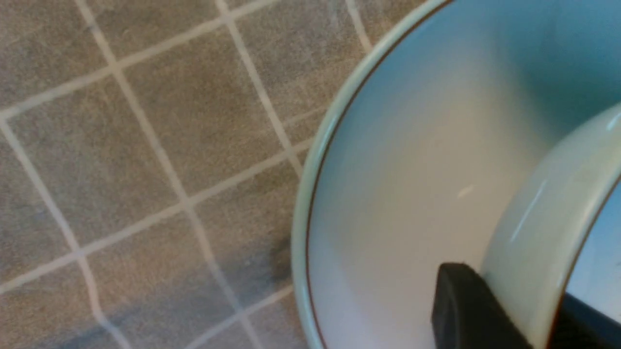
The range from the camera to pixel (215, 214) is 15 centimeters.
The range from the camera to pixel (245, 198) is 15 centimeters.
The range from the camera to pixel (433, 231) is 16 centimeters.
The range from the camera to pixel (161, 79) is 14 centimeters.
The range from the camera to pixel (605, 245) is 16 centimeters.
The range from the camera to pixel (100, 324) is 15 centimeters.
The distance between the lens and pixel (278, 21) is 14 centimeters.
